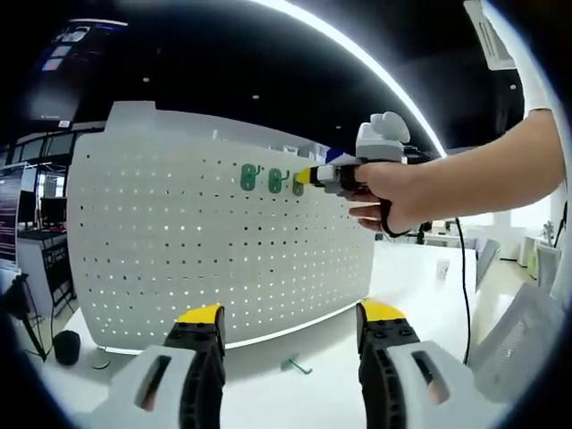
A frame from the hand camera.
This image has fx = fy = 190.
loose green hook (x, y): column 295, row 365
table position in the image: column 420, row 268
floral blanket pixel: Not in view
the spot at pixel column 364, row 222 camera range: 0.9 ft
